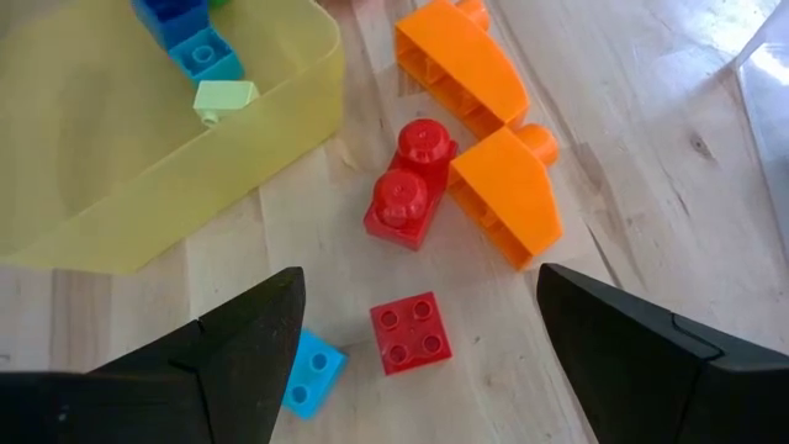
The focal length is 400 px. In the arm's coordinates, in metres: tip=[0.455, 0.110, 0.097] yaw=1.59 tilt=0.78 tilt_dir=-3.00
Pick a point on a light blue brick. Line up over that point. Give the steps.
Light blue brick: pixel (314, 373)
Going straight down, the gripper lands at: (437, 332)
Gap right in the picture ≈ -0.056 m
Gap up in the picture ≈ -0.018 m
Picture right, in the arm's axes = (cos(yaw), sin(yaw)) = (cos(1.59), sin(1.59)) = (-0.019, 1.000)
Picture up, in the arm's axes = (-sin(yaw), cos(yaw)) = (-1.000, -0.019)
Move = gap right × picture right + gap up × picture up = -0.056 × (-0.019, 1.000) + (-0.018) × (-1.000, -0.019) = (0.019, -0.056) m
Target = tip + move = (0.455, 0.110) + (0.019, -0.056) = (0.474, 0.054) m
Distance to move = √(0.019² + (-0.056)²) = 0.059 m
Lined up before moving (within 0.02 m)? 0.059 ≥ 0.02, so no
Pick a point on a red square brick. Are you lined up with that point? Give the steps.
Red square brick: pixel (409, 333)
Going straight down, the gripper lands at: (437, 332)
Gap right in the picture ≈ -0.013 m
Gap up in the picture ≈ -0.001 m
Picture right, in the arm's axes = (cos(yaw), sin(yaw)) = (cos(1.59), sin(1.59)) = (-0.019, 1.000)
Picture up, in the arm's axes = (-sin(yaw), cos(yaw)) = (-1.000, -0.019)
Move = gap right × picture right + gap up × picture up = -0.013 × (-0.019, 1.000) + (-0.001) × (-1.000, -0.019) = (0.001, -0.013) m
Target = tip + move = (0.455, 0.110) + (0.001, -0.013) = (0.456, 0.097) m
Distance to move = √(0.001² + (-0.013)²) = 0.013 m
Lined up (within 0.02 m)? 0.013 < 0.02, so yes
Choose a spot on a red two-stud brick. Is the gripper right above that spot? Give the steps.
Red two-stud brick: pixel (406, 189)
Going straight down, the gripper lands at: (437, 332)
Gap right in the picture ≈ -0.013 m
Gap up in the picture ≈ 0.065 m
Picture right, in the arm's axes = (cos(yaw), sin(yaw)) = (cos(1.59), sin(1.59)) = (-0.019, 1.000)
Picture up, in the arm's axes = (-sin(yaw), cos(yaw)) = (-1.000, -0.019)
Move = gap right × picture right + gap up × picture up = -0.013 × (-0.019, 1.000) + 0.065 × (-1.000, -0.019) = (-0.065, -0.014) m
Target = tip + move = (0.455, 0.110) + (-0.065, -0.014) = (0.390, 0.096) m
Distance to move = √((-0.065)² + (-0.014)²) = 0.066 m
Lined up (within 0.02 m)? 0.066 ≥ 0.02, so no
